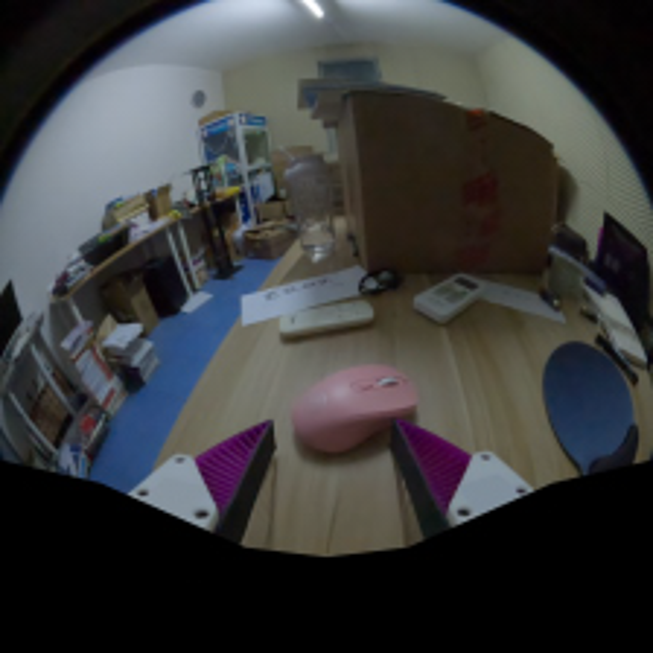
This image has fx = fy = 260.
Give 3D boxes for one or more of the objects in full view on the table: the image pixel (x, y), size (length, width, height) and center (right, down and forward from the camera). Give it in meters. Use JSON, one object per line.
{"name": "pink computer mouse", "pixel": [351, 406], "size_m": [0.102, 0.058, 0.038], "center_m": [0.023, 0.068, 0.202]}

